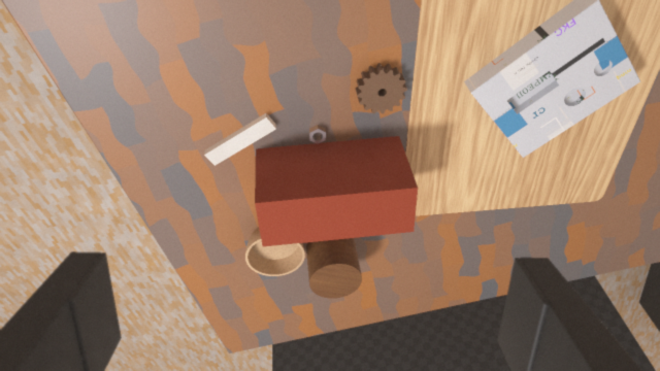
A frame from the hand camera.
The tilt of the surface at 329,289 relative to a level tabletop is 0°.
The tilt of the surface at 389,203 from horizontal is 0°.
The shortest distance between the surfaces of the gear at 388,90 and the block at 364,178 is 30 millimeters.
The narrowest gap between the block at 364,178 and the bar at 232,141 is 10 millimeters.
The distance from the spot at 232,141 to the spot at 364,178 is 110 millimeters.
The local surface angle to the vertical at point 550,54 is 90°.
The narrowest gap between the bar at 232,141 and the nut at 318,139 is 27 millimeters.
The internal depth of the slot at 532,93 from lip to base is 8 millimeters.
